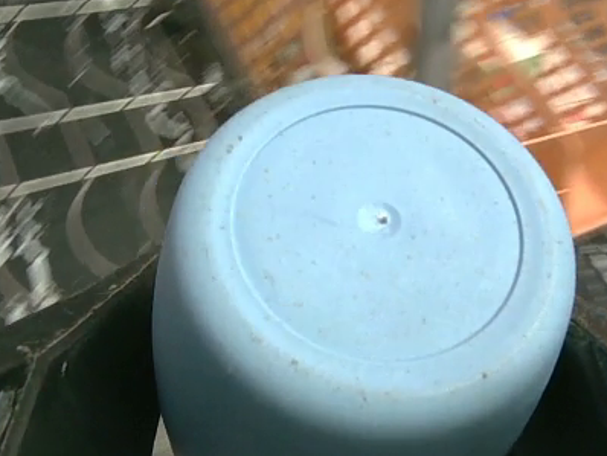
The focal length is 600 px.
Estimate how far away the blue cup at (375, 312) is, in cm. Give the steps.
Actual size ≈ 6.1 cm
Opposite edges: (153, 312), (571, 312)
Size in pixels = 571 - 153 = 418 px
Distance from the camera = focal length · actual size / size in pixels = 600 · 6.1 / 418 = 8.8 cm
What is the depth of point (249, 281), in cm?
7.7
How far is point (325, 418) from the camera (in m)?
0.07
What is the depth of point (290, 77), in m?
0.41
